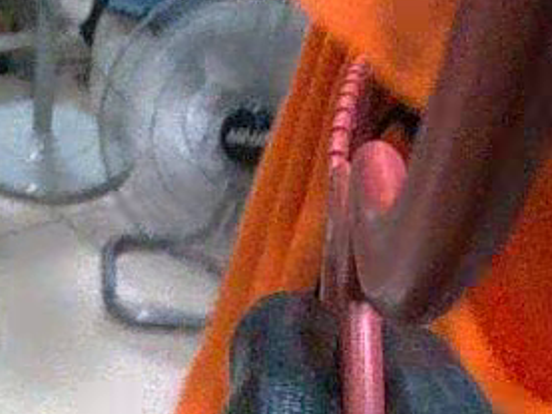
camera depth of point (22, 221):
131 centimeters
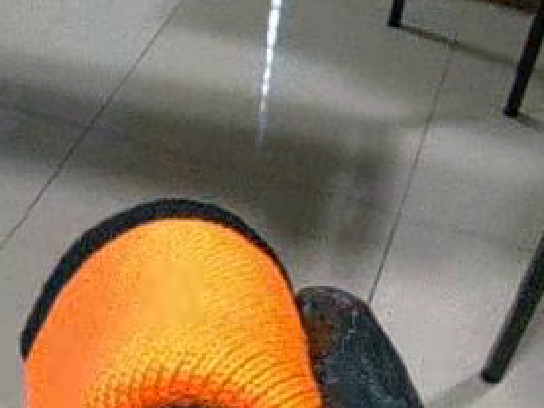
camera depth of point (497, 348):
95 centimeters
